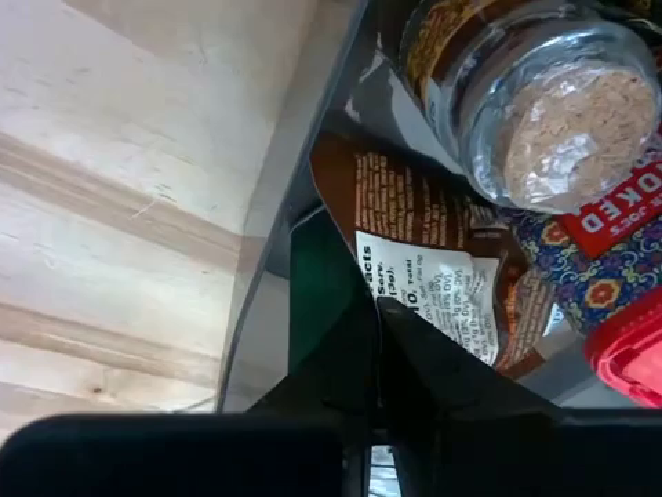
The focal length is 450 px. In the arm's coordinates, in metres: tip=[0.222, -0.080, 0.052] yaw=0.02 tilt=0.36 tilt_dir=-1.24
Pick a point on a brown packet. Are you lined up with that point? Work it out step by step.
Brown packet: pixel (442, 257)
Going straight down, the gripper lands at: (374, 287)
Error right in the image ≈ 0.021 m
Error up in the image ≈ 0.000 m
Image right, in the arm's axes = (cos(yaw), sin(yaw)) = (cos(0.02), sin(0.02)) = (1.000, 0.020)
Image up, in the arm's axes = (-sin(yaw), cos(yaw)) = (-0.020, 1.000)
Move = error right × image right + error up × image up = 0.021 × (1.000, 0.020) + 0.000 × (-0.020, 1.000) = (0.021, 0.000) m
Target = tip + move = (0.222, -0.080) + (0.021, 0.000) = (0.243, -0.080) m
Distance to move = √(0.021² + 0.000²) = 0.021 m
Lined up (within 0.02 m)? 0.021 ≥ 0.02, so no
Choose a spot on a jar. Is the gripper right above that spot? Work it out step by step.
Jar: pixel (527, 75)
Going straight down, the gripper lands at: (374, 287)
Error right in the image ≈ 0.021 m
Error up in the image ≈ 0.059 m
Image right, in the arm's axes = (cos(yaw), sin(yaw)) = (cos(0.02), sin(0.02)) = (1.000, 0.020)
Image up, in the arm's axes = (-sin(yaw), cos(yaw)) = (-0.020, 1.000)
Move = error right × image right + error up × image up = 0.021 × (1.000, 0.020) + 0.059 × (-0.020, 1.000) = (0.020, 0.059) m
Target = tip + move = (0.222, -0.080) + (0.020, 0.059) = (0.242, -0.021) m
Distance to move = √(0.020² + 0.059²) = 0.062 m
Lined up (within 0.02 m)? 0.062 ≥ 0.02, so no
